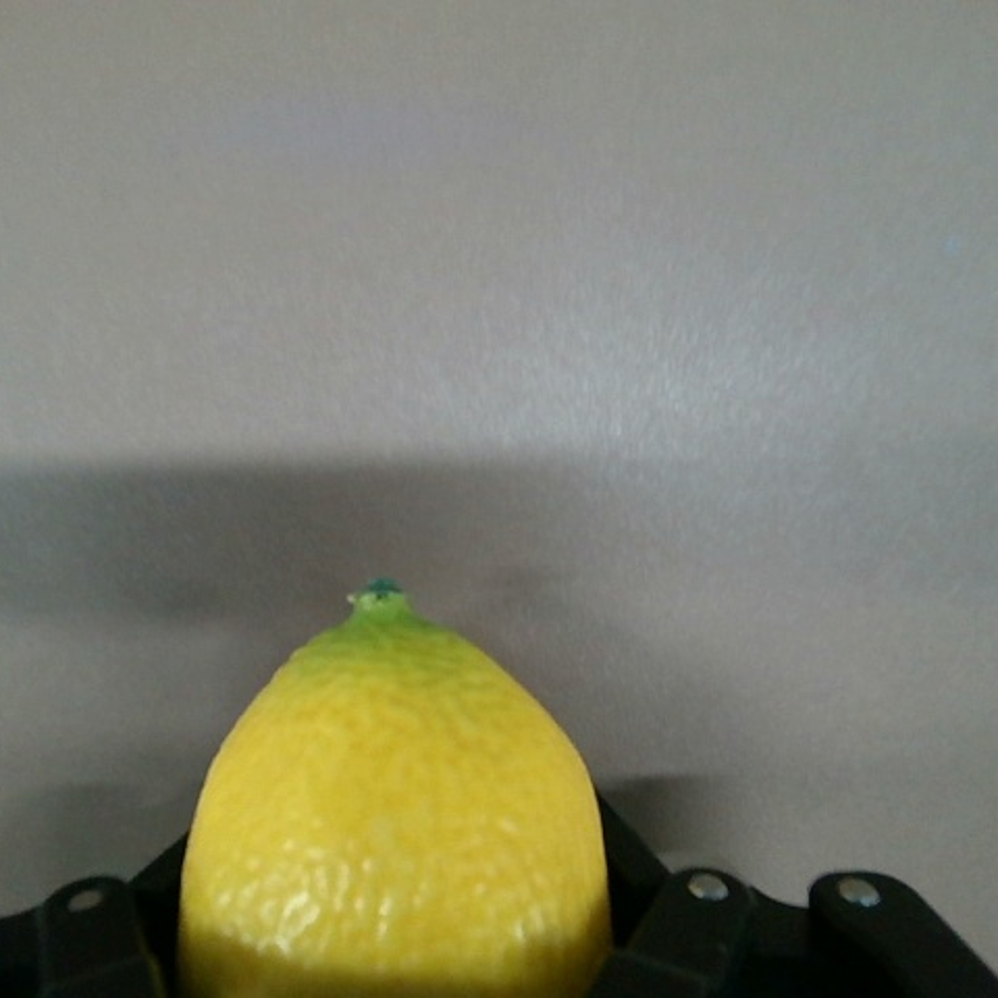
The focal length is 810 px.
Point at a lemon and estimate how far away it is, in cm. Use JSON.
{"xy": [398, 841], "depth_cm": 10.0}
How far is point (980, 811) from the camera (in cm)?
15.4
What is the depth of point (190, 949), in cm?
9.4
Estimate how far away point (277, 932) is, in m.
0.10
